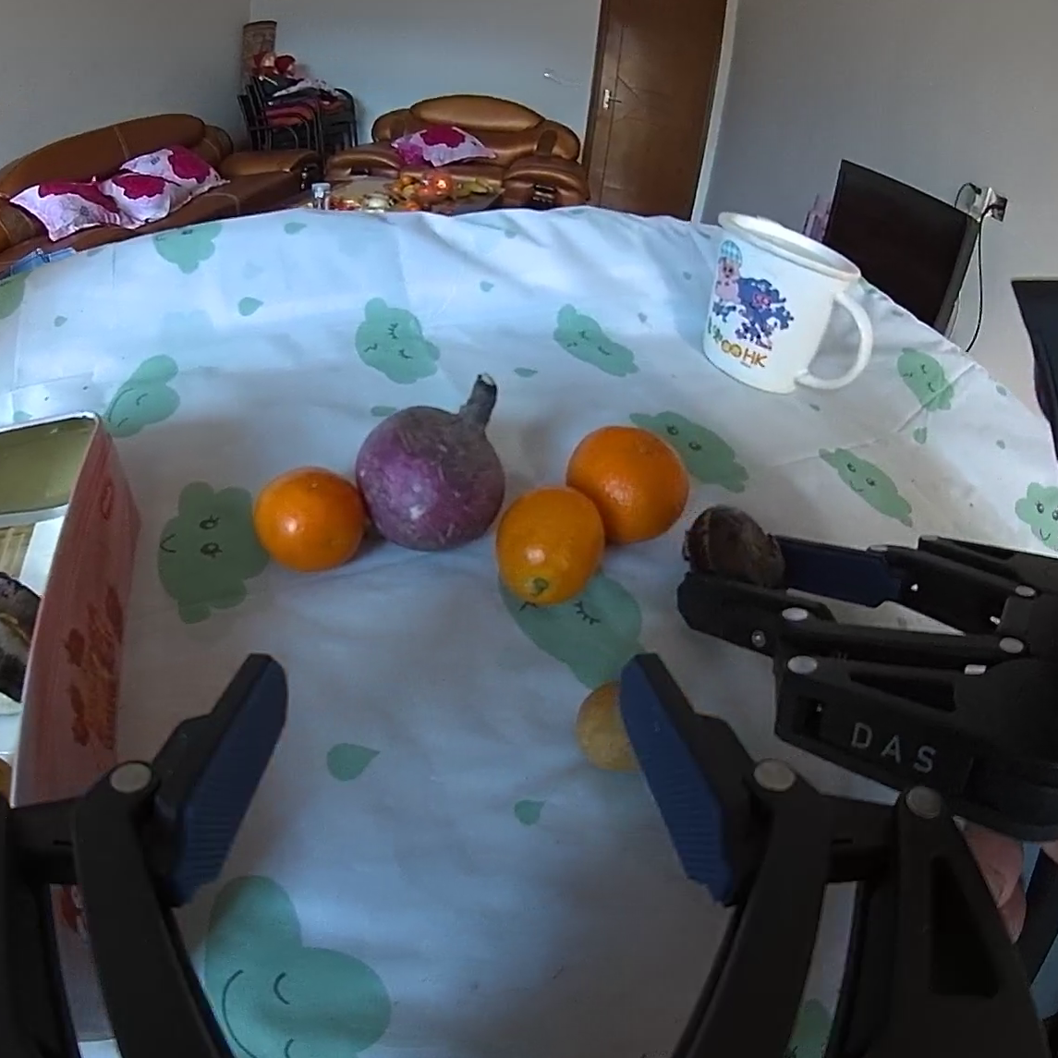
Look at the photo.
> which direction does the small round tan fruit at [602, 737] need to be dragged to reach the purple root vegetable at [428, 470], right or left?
left
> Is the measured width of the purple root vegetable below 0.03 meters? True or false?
False
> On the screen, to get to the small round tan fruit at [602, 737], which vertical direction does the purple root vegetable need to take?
down
